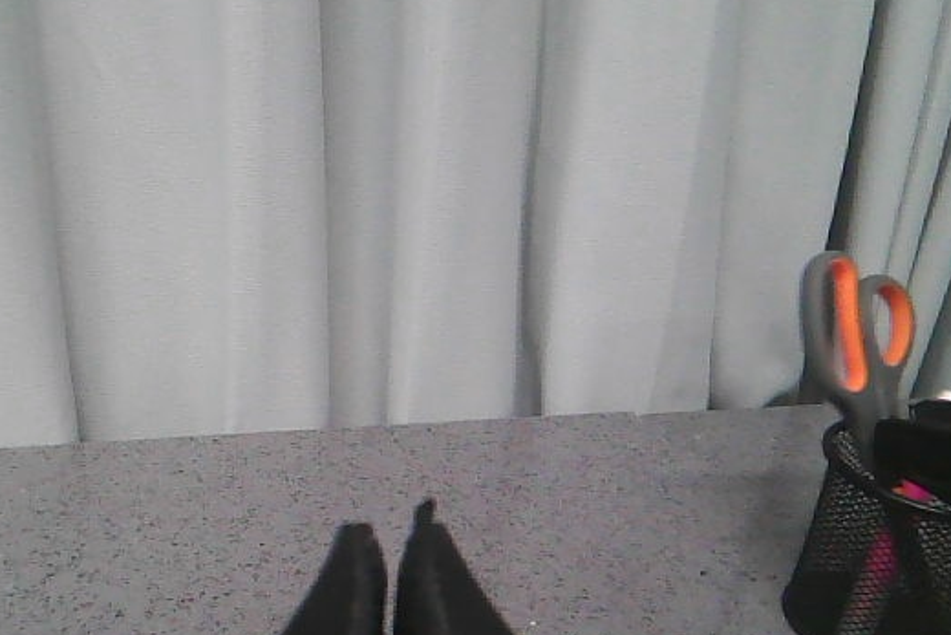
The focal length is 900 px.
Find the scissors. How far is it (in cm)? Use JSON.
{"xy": [854, 372], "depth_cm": 40.7}
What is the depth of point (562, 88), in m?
0.563
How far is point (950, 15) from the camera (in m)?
0.599
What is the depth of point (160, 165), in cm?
53.0
